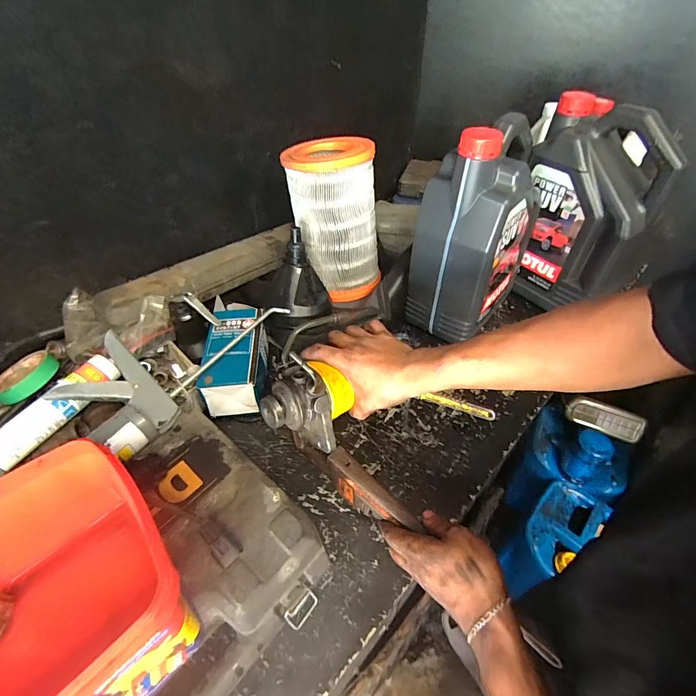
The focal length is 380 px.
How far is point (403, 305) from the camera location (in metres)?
0.704

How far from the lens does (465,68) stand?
941 mm

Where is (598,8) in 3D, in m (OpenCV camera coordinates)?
(0.530, -0.719, 0.800)

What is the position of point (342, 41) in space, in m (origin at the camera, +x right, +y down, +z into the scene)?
(-0.013, -0.745, 0.919)

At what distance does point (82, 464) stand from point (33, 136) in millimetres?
473

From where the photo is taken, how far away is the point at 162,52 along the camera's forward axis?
56.7 centimetres

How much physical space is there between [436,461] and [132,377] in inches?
16.80

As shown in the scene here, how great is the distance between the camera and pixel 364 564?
453 millimetres

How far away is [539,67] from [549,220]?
1.575 ft

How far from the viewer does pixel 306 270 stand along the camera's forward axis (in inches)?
26.13

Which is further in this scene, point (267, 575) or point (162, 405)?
point (162, 405)

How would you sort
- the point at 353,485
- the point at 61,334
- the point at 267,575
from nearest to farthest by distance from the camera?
the point at 267,575 → the point at 353,485 → the point at 61,334

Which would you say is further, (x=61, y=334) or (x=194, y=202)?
(x=194, y=202)

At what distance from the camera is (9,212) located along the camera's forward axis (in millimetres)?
542

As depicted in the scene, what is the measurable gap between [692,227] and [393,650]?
4.234 feet

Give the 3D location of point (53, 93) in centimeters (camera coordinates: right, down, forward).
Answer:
(-40.3, -34.8, 51.7)

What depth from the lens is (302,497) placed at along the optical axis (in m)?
0.512

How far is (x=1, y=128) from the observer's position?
0.497 m

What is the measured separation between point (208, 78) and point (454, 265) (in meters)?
0.508

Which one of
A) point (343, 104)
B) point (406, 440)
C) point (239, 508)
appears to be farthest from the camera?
point (343, 104)

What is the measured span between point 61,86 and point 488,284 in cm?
68.0

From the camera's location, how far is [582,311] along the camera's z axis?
35.8cm
